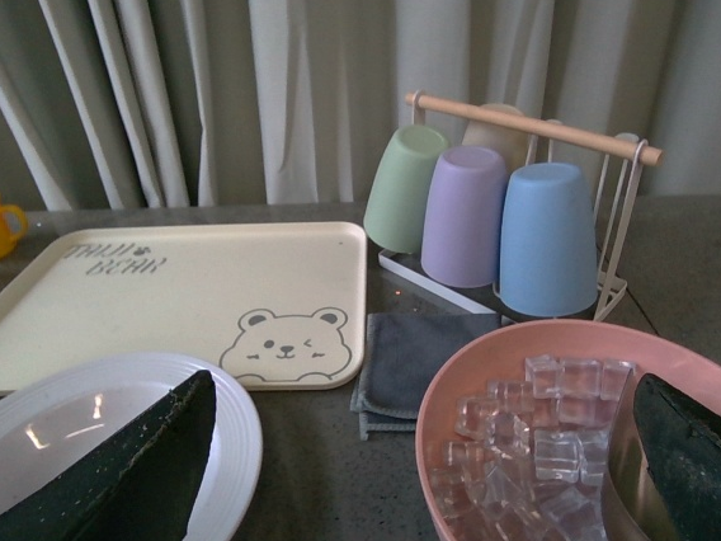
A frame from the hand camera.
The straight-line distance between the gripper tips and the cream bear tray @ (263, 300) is 43 cm.
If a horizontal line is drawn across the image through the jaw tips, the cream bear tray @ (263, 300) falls above it.
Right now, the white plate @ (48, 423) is 36 cm from the gripper tips.
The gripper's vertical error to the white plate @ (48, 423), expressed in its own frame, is 20 cm down.
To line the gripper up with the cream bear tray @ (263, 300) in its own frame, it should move 13 cm left and 21 cm down.
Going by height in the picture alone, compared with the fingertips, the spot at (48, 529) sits lower.
